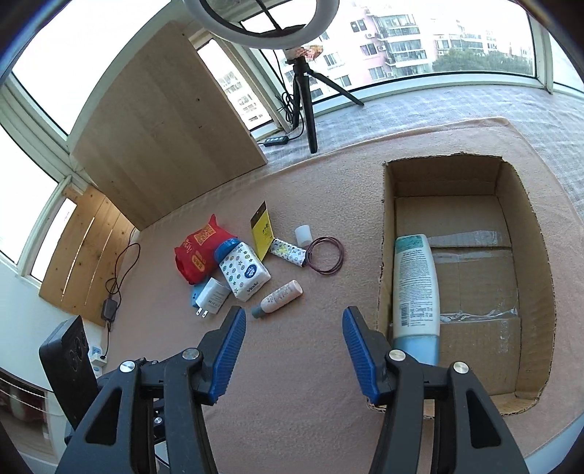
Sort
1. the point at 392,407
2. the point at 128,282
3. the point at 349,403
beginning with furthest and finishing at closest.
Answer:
the point at 128,282 > the point at 349,403 > the point at 392,407

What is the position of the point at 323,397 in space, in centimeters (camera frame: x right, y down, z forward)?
(3.3, 15.8, 20.7)

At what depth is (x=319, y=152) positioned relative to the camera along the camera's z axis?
0.41 meters

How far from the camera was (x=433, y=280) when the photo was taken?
186 mm

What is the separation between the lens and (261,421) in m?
0.22

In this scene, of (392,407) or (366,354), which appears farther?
(366,354)

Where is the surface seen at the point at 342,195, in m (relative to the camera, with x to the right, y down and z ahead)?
(0.075, -0.088, 0.328)

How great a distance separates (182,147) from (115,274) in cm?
54.1

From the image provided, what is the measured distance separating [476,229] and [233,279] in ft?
1.07

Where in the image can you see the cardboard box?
[537, 263]

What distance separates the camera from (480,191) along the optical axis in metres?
0.21

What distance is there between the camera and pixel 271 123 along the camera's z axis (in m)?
0.53

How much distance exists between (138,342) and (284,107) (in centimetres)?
62.5

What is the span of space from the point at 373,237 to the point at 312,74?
1.115 feet

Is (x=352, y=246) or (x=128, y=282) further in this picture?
(x=128, y=282)

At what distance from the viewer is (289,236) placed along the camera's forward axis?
13.25 inches

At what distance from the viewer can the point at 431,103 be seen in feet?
1.11

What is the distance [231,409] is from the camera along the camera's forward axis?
0.24 m
